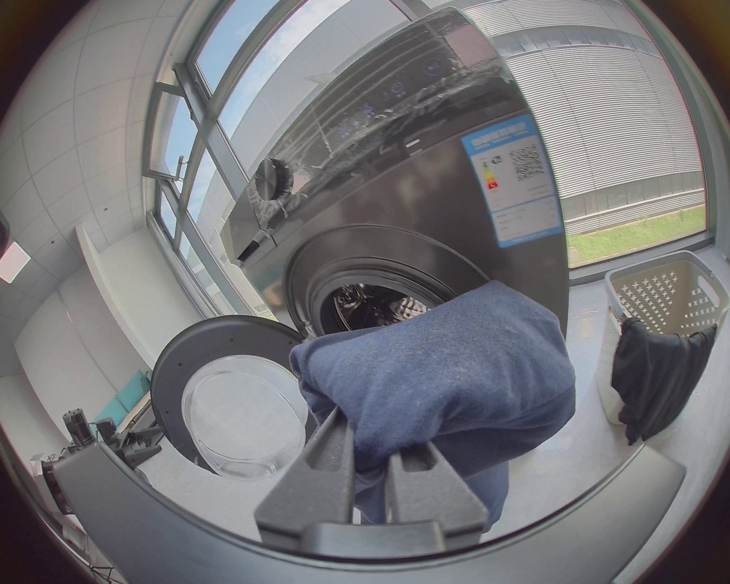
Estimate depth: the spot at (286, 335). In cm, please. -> The distance from the camera to the spot at (286, 335) is 42.0 cm.
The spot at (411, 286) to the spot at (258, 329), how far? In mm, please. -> Measured point to point, the spot at (411, 286) and the spot at (258, 329) are 330 mm apart.
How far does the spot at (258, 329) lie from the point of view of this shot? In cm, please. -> The depth of the spot at (258, 329) is 38.8 cm.
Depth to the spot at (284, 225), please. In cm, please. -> Measured from the camera, the spot at (284, 225) is 28.6 cm away.
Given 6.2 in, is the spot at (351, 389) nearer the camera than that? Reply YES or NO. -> YES
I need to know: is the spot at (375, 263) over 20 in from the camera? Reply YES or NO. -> NO
